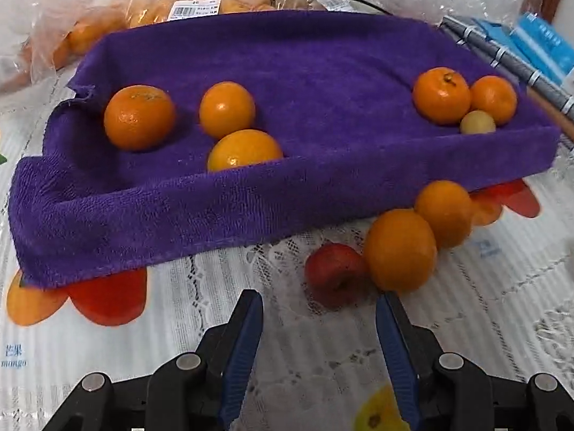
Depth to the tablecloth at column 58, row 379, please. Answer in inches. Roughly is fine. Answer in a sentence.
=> The distance between the camera and the tablecloth comes out to 3 inches.
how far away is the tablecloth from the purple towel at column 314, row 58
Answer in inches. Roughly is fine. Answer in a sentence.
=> Measured in 3D, the distance from the purple towel to the tablecloth is 11 inches.
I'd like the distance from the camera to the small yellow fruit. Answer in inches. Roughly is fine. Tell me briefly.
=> The depth of the small yellow fruit is 8 inches.
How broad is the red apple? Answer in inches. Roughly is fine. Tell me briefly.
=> The estimated width of the red apple is 1 inch.
